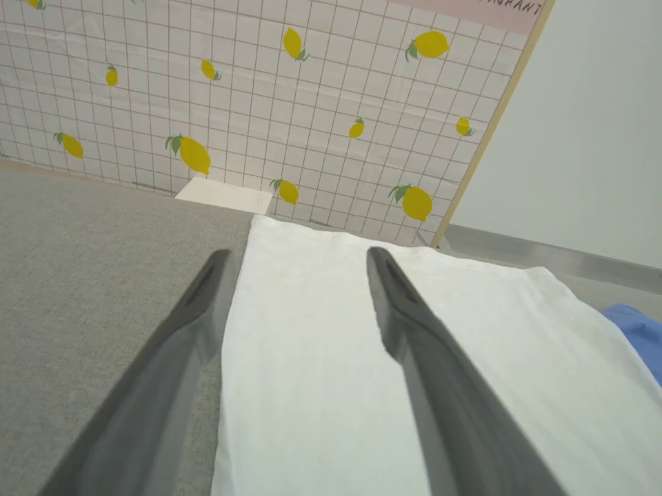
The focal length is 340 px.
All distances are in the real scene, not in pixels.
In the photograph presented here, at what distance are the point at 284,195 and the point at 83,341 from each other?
2.435ft

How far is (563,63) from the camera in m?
0.881

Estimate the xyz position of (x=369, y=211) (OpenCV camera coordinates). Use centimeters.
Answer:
(10.3, -10.0, 94.2)

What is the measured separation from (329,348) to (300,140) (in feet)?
2.209

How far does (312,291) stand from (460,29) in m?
0.688

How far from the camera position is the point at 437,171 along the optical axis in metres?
0.876

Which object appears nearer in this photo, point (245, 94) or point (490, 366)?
point (490, 366)

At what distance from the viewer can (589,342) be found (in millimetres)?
337

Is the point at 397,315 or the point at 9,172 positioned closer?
the point at 397,315

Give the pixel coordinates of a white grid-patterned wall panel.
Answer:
(261,103)

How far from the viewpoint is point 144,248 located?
294 mm

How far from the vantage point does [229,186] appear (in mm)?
895

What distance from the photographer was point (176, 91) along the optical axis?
757 millimetres

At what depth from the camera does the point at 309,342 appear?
0.252 metres

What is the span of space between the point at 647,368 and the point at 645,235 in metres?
1.139

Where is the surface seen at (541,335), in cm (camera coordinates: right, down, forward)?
(18.7, 7.8, 32.8)

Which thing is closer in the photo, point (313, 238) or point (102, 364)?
point (102, 364)

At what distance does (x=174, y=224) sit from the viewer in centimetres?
33.6
